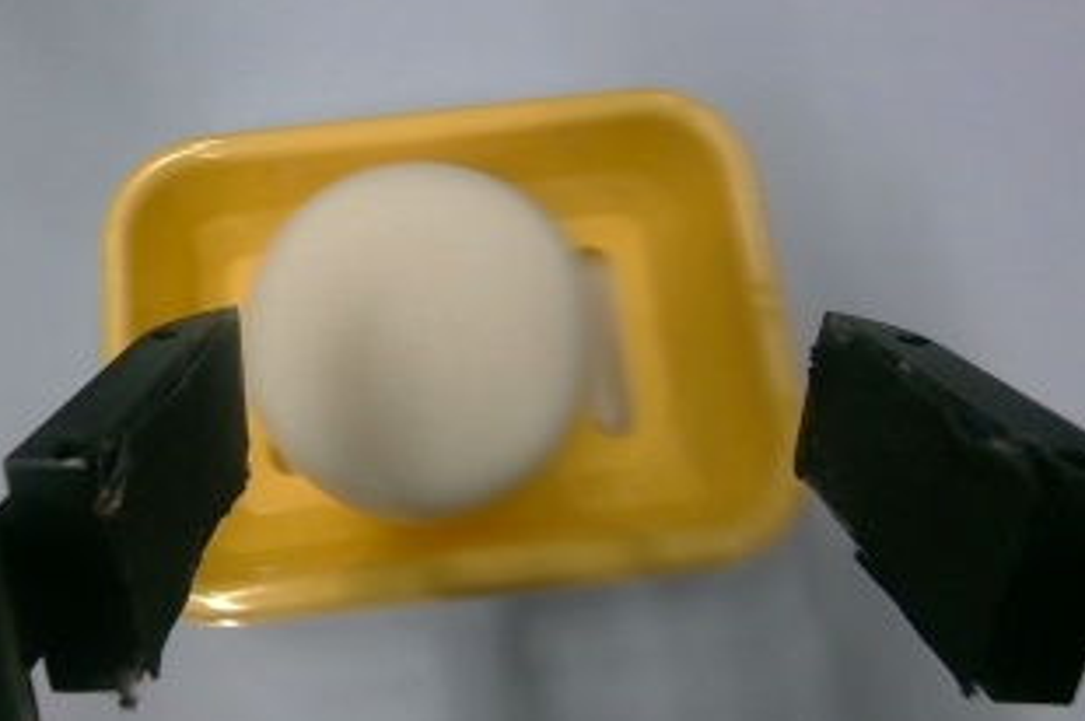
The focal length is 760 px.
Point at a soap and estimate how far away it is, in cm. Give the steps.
Position in the image: (414, 337)
Edge pixels: (346, 180), (508, 487)
Size in pixels = sqrt((508 - 346)^2 + (487 - 180)^2) = 347 px
True size: about 6.1 cm
Depth = focal length * true size / size in pixels = 760 * 6.1 / 347 = 13.4 cm
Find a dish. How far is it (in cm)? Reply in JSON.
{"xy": [684, 180], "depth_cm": 15.8}
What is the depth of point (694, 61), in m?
0.195
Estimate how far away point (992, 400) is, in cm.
7.0
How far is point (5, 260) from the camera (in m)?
0.185
